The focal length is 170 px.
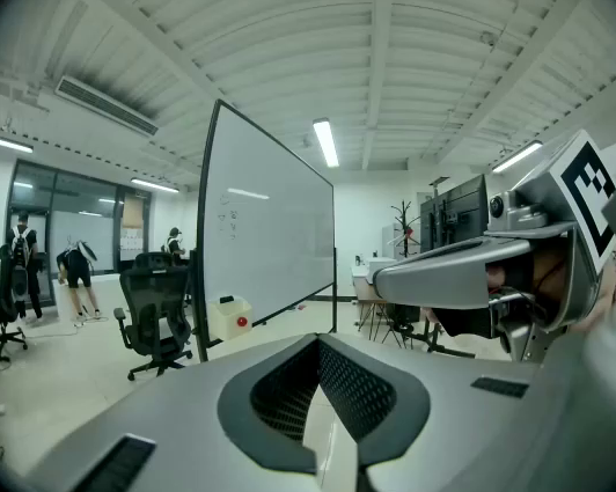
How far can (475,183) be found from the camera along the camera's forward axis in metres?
1.054

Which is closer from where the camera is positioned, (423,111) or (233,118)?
(233,118)

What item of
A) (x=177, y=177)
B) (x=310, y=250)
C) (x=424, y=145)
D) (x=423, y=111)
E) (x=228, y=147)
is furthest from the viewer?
(x=177, y=177)

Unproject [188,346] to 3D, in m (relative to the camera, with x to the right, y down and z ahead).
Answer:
(-1.424, 1.182, 1.687)

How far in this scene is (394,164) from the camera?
132.26 inches

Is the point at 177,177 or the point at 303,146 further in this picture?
the point at 177,177

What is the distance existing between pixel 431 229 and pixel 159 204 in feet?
17.967

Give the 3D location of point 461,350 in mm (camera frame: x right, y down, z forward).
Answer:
(1640, 1144, 1327)

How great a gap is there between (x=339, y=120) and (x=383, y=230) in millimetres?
2116

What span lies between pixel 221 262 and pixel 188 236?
4385 mm

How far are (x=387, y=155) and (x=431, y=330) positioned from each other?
3267mm

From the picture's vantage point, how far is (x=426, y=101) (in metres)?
1.592

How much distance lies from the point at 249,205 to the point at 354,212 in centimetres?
311.7

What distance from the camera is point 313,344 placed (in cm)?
9.6

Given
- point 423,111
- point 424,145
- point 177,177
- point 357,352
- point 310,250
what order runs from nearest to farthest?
point 357,352, point 310,250, point 423,111, point 424,145, point 177,177

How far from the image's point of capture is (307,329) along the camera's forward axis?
2.268m

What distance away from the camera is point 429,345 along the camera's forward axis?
1465 millimetres

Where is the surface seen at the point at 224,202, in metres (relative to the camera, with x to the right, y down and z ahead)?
(-0.300, -0.156, 0.584)

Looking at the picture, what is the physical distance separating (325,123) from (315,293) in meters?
1.831

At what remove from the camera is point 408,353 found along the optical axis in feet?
0.225

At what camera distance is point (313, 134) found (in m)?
2.578

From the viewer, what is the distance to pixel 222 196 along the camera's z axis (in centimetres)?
57.8
